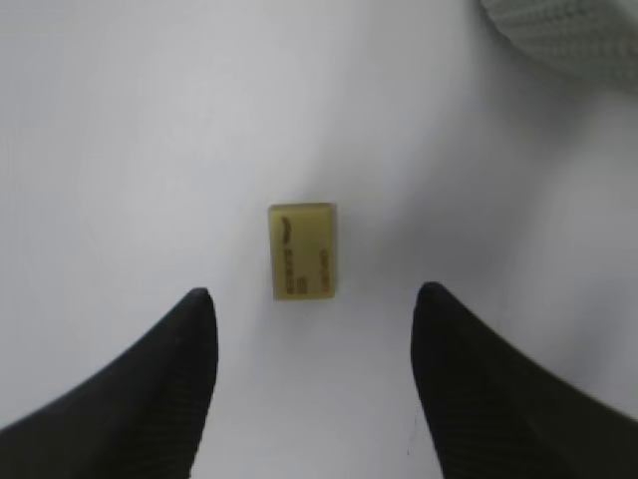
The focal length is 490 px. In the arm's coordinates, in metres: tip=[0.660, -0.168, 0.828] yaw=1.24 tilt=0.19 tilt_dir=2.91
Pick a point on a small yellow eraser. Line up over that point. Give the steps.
Small yellow eraser: at (302, 232)
Going straight down, the gripper lands at: (316, 269)
Error right in the picture ≈ -0.005 m
Error up in the picture ≈ 0.012 m
Picture right, in the arm's axes = (cos(yaw), sin(yaw)) = (cos(1.24), sin(1.24)) = (0.325, 0.946)
Picture up, in the arm's axes = (-sin(yaw), cos(yaw)) = (-0.946, 0.325)
Move = error right · picture right + error up · picture up = -0.005 · (0.325, 0.946) + 0.012 · (-0.946, 0.325) = (-0.013, -0.001) m
Goal = tip + move = (0.660, -0.168) + (-0.013, -0.001) = (0.647, -0.169) m
Distance to move = √((-0.013)² + (-0.001)²) = 0.013 m
Lined up before the move (within 0.02 m)? 0.013 < 0.02, so yes
